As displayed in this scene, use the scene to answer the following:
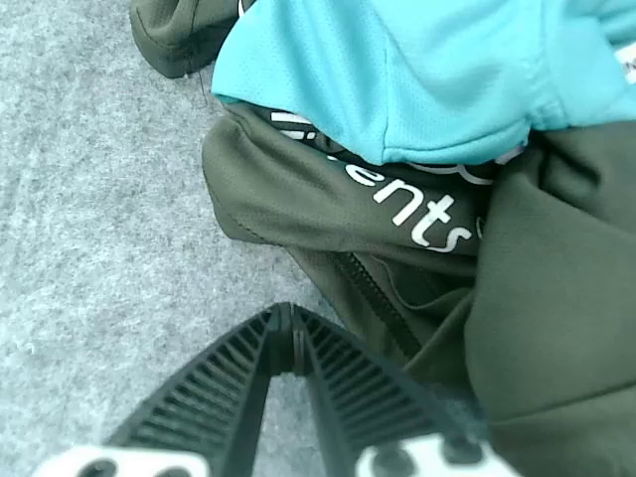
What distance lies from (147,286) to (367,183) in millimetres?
86

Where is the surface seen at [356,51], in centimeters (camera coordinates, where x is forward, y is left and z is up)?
(12.1, -1.1, 5.1)

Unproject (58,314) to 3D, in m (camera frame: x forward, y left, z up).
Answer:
(0.155, 0.089, -0.026)

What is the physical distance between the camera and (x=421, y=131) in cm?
12.0

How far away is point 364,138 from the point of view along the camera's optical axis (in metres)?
0.125

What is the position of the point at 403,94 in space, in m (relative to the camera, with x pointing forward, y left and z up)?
(0.120, -0.023, 0.039)

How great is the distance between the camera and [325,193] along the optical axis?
12.9 cm

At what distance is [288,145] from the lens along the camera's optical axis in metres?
0.132

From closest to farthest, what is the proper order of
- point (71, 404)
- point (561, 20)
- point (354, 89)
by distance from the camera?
1. point (561, 20)
2. point (354, 89)
3. point (71, 404)

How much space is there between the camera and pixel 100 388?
0.148 m

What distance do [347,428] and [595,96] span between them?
3.72 inches

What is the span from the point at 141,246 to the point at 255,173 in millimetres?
57

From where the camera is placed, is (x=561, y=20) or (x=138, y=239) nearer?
(x=561, y=20)

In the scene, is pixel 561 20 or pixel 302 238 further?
pixel 302 238

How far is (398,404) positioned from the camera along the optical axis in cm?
8.8

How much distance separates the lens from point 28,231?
0.164 meters

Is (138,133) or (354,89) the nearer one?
(354,89)

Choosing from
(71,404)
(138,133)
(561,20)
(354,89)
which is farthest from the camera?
(138,133)

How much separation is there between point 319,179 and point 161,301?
0.073m

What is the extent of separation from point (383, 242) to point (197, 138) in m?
0.088

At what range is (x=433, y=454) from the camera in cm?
7.3

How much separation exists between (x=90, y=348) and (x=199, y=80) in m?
0.109

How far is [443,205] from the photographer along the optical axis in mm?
128
